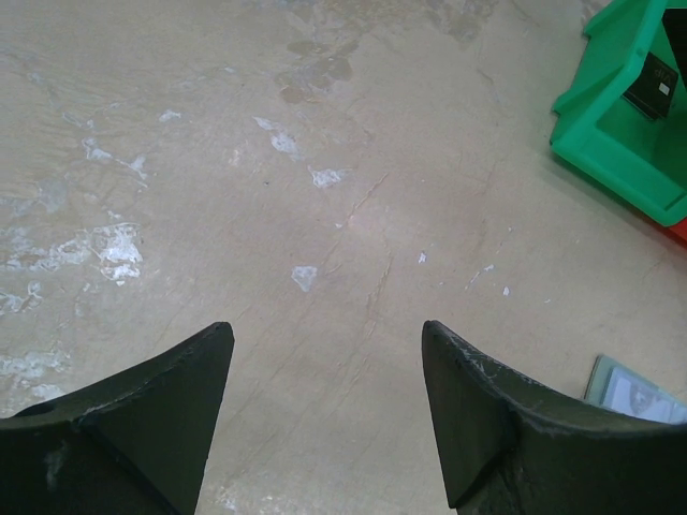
1. So how far away from us is the spot at [493, 105] in this picture? [mm] Answer in a sentence.
It's 333 millimetres away.
2. So how far away from us is the spot at [90, 258] in this picture? [mm] Answer in a sentence.
It's 241 millimetres away.
3. So how far away from us is the spot at [136, 143] in this picture? [mm] Answer in a sentence.
It's 257 millimetres away.
4. So how far away from us is the spot at [429, 260] in this picture? [mm] Answer in a sentence.
It's 298 millimetres away.
5. So how far away from us is the spot at [616, 33] in this picture? [mm] Answer in a sentence.
It's 314 millimetres away.
6. So how far away from us is the spot at [220, 208] in this picture? [mm] Answer in a sentence.
It's 264 millimetres away.
